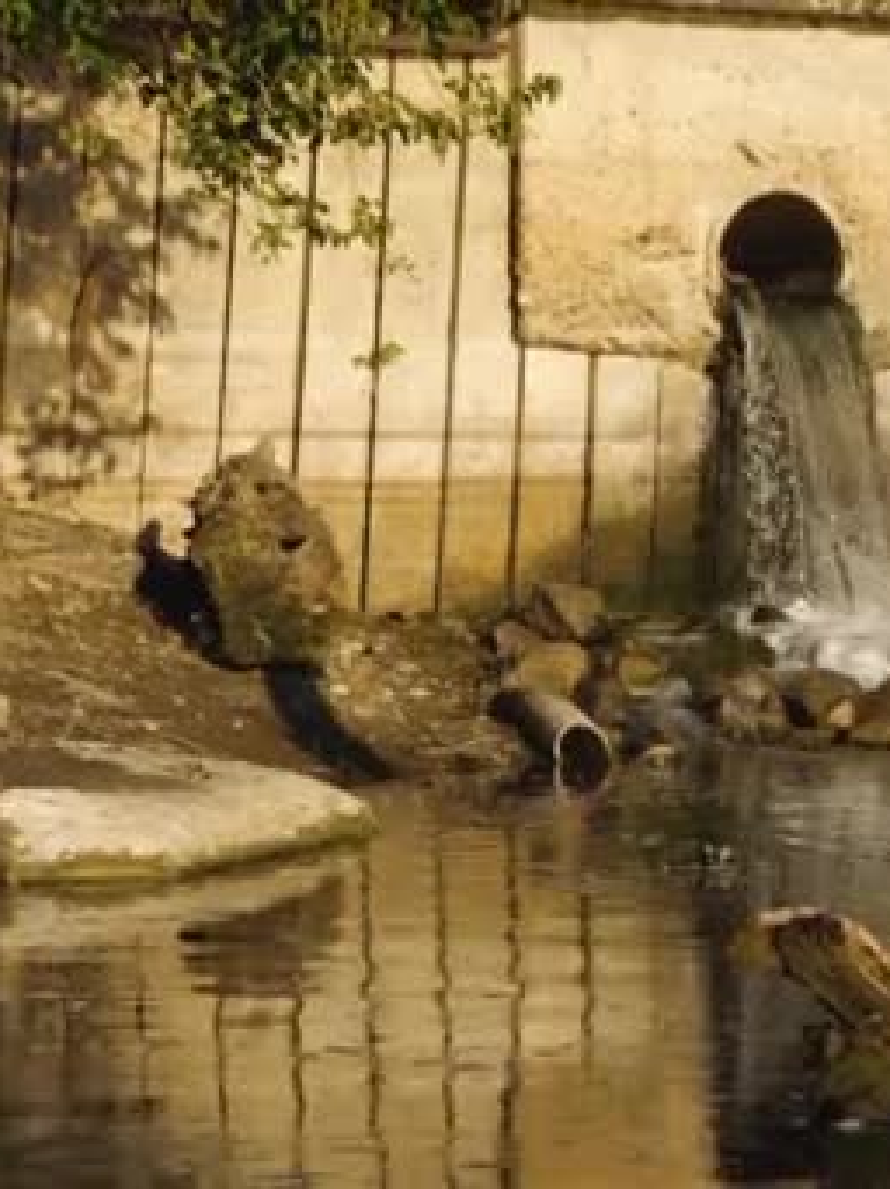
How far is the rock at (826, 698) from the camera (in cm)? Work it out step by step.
Edge pixels: (778, 692), (863, 692)
Physical span: about 40.1 cm
Span in pixels = 863 - 778 = 85 px
Focal length: about 4350 px
Depth = focal length * physical span / span in pixels = 4350 * 40.1 / 85 = 2052.2 cm
